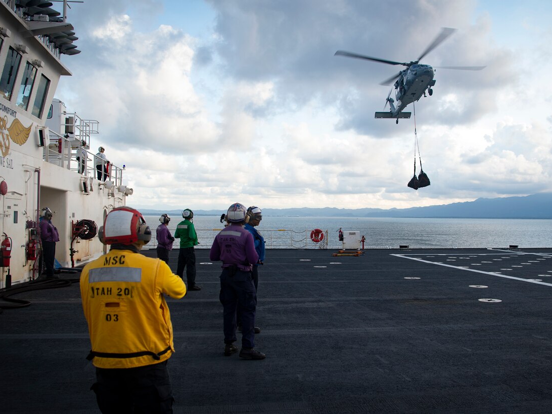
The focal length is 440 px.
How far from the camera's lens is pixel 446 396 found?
15.3 feet

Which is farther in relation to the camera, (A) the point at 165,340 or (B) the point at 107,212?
(B) the point at 107,212

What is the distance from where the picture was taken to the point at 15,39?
12.2 metres

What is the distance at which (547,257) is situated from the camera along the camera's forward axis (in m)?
22.9

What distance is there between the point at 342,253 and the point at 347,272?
7.90 meters

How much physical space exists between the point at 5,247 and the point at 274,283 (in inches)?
282

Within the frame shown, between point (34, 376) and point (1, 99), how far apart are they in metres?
9.13

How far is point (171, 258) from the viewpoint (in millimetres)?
22072

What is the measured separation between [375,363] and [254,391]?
1820mm

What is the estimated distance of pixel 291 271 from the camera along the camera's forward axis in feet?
54.6

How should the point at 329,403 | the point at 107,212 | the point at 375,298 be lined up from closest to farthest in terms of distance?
the point at 329,403 → the point at 375,298 → the point at 107,212

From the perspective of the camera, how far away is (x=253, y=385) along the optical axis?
16.6 feet

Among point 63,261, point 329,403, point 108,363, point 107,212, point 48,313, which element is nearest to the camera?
point 108,363

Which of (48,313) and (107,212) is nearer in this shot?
(48,313)

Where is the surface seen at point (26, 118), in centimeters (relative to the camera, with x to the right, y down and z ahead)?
(-720, -258, 1337)

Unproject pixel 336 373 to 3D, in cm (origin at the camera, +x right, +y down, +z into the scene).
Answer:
(76, 206, 540)

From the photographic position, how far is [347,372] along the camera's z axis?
17.9ft

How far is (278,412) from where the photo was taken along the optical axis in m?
4.34

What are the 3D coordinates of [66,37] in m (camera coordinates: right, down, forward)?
(-6.81, -5.54, 14.96)

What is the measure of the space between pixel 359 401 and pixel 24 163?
12.1 meters

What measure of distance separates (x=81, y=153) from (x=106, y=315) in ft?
55.7

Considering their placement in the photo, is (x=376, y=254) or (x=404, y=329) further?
(x=376, y=254)

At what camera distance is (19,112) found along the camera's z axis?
1293cm
